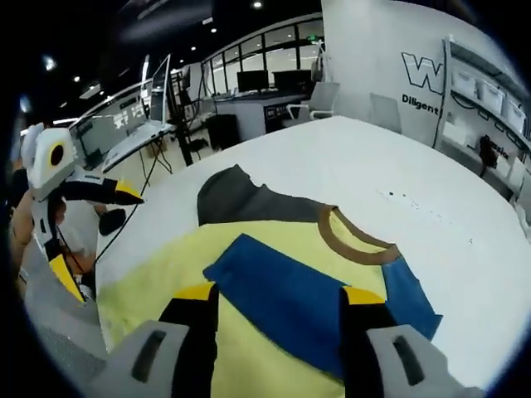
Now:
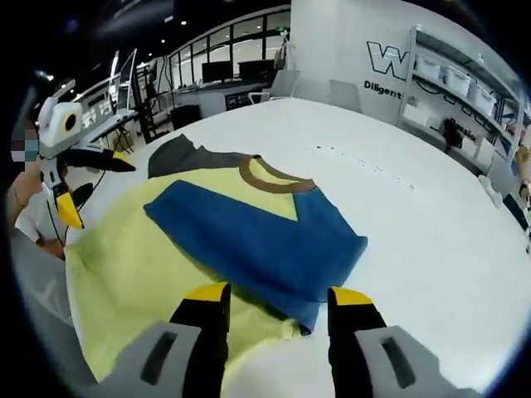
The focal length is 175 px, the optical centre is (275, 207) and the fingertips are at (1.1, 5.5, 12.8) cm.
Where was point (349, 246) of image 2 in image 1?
[429, 326]
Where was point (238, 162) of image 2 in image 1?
[316, 215]
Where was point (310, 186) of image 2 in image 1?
[395, 253]
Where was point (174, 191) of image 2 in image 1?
[242, 253]
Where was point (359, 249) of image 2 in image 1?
[434, 328]
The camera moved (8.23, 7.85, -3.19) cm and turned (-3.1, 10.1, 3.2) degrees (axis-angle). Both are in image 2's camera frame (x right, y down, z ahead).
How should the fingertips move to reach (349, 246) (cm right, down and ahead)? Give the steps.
Same point in image 1: (429, 326)
Lens distortion: too large to triangulate
Depth by eye ≈ 17.5 cm
Right of the camera ≈ 8.1 cm
Down from the camera ≈ 4.3 cm
From the fingertips = (right, down, depth) − fingertips = (8.1, 4.3, 17.5) − (1.1, 5.5, 12.8) = (7.0, -1.2, 4.7) cm
Would the fingertips close on that exact spot? no
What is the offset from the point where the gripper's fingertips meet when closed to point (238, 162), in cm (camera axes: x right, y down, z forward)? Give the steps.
Same point in image 1: (316, 215)
Lens distortion: small
Without the rotation = (316, 215) rotated by (3.1, -10.1, -3.2) degrees = (285, 204)
Shift in x = 285 − 238 = 47 px
Pixels from centre = 285 − 275 = 10 px
Depth = (focal length × move right − pixels from centre × move ahead) / shift = (175 × 8.23 − 10 × (-3.19)) / 47 = (1440.25 − (-31.9)) / 47 = 1472.15 / 47 = 31.3 cm
Right of the camera ≈ -6.9 cm
Down from the camera ≈ -8.4 cm
From the fingertips = (right, down, depth) − fingertips = (-6.9, -8.4, 31.3) − (1.1, 5.5, 12.8) = (-8.0, -13.9, 18.5) cm
Would the fingertips close on that exact spot? no
